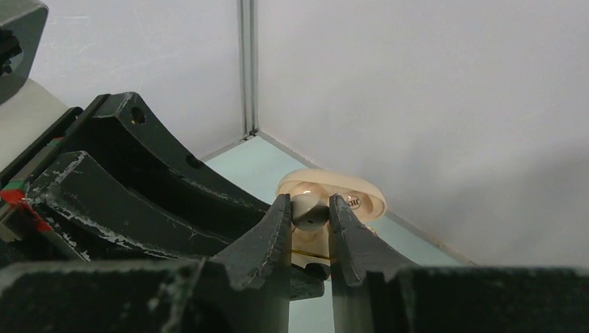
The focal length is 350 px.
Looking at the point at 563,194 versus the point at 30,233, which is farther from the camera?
the point at 563,194

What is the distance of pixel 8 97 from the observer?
0.421ft

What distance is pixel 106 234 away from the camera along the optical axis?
0.123m

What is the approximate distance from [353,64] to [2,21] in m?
0.591

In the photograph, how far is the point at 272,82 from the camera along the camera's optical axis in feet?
2.687

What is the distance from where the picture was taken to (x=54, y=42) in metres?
0.550

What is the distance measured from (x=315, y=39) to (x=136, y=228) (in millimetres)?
617

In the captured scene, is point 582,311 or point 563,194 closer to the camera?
point 582,311

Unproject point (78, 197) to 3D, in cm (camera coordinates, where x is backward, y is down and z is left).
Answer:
(-11.6, 1.0, 7.0)

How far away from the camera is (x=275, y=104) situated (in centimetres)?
84.6

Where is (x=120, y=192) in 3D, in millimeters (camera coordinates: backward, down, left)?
(-131, 10, 64)

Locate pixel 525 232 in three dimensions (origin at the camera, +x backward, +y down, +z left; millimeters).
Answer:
(-543, 107, -376)

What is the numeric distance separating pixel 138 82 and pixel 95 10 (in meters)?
0.146

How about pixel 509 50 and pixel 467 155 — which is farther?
pixel 467 155

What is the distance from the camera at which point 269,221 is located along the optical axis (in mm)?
111

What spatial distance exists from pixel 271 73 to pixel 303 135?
16.1 cm

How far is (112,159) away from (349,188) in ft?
0.328

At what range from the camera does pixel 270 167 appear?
81.2cm

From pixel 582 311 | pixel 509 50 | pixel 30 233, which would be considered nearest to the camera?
pixel 582 311

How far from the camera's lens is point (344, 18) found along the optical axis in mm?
611

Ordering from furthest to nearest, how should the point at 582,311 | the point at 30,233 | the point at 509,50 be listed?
the point at 509,50, the point at 30,233, the point at 582,311

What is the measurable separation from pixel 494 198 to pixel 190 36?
643mm

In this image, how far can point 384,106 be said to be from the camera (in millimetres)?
630
